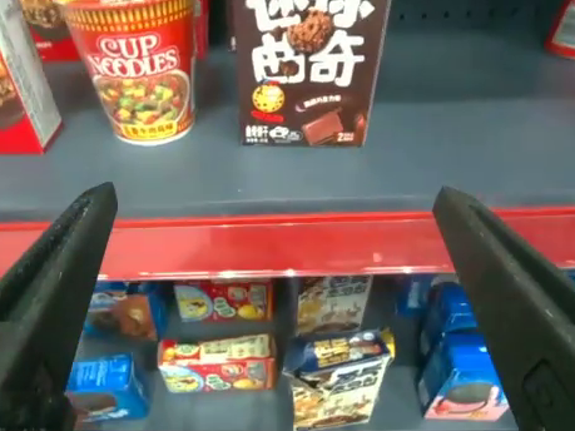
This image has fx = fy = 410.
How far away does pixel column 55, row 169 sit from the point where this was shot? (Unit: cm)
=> 26.4 cm
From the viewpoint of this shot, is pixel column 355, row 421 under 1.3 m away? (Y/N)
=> Y
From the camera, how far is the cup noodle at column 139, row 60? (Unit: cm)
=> 24.5 cm
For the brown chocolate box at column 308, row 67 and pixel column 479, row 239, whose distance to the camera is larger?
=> the brown chocolate box at column 308, row 67
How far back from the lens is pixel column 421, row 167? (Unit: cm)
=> 28.2 cm
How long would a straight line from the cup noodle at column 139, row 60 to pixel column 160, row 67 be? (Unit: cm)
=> 1.4 cm
